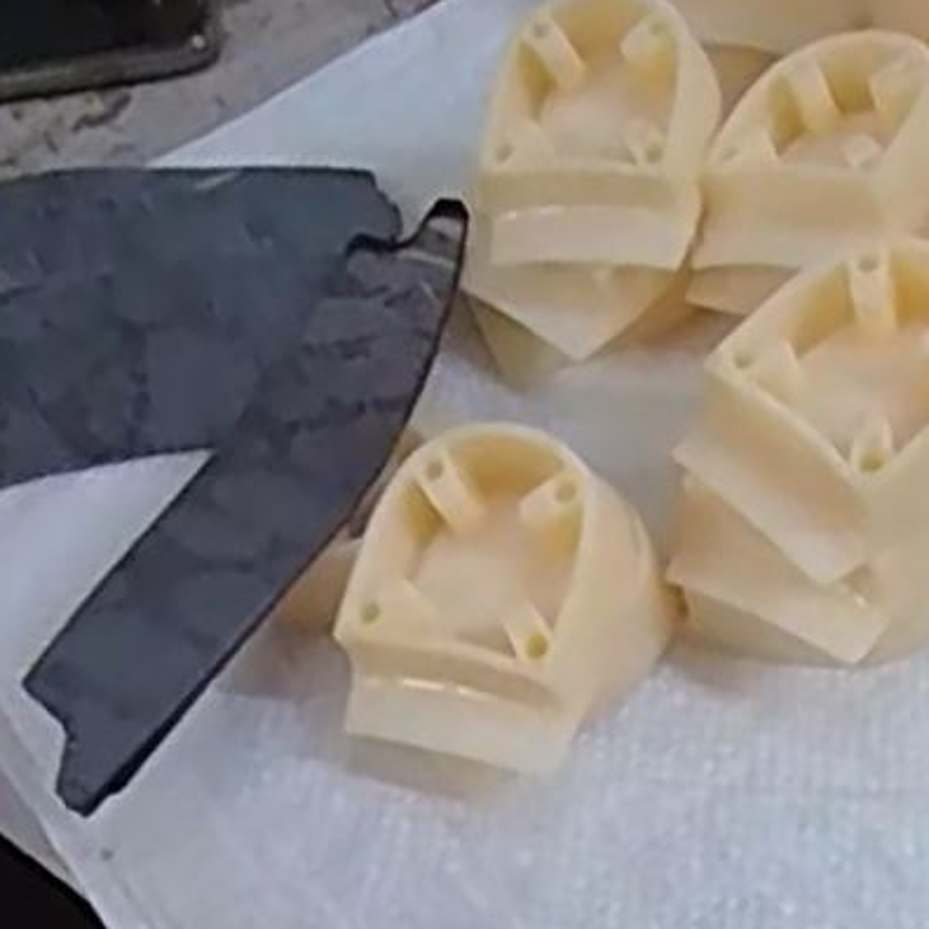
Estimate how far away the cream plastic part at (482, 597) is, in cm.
31.8
